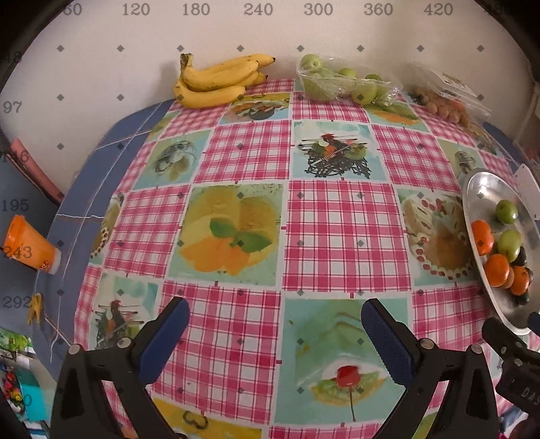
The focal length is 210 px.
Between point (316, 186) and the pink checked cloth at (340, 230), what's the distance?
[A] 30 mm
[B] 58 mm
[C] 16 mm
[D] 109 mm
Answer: [B] 58 mm
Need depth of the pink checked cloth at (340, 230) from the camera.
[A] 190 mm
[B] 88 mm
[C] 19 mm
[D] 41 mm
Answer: [A] 190 mm
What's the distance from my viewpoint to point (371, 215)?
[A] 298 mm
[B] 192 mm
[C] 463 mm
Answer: [B] 192 mm
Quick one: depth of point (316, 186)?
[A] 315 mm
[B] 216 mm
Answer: [B] 216 mm
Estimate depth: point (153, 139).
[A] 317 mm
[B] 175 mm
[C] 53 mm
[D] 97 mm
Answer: [A] 317 mm
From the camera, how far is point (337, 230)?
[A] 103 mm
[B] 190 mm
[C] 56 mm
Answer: [B] 190 mm
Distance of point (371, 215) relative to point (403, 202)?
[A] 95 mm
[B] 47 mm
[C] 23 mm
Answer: [B] 47 mm
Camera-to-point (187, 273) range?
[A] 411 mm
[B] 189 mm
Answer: [B] 189 mm
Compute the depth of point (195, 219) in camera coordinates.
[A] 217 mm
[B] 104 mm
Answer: [A] 217 mm
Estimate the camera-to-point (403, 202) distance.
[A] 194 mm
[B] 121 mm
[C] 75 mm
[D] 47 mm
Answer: [A] 194 mm
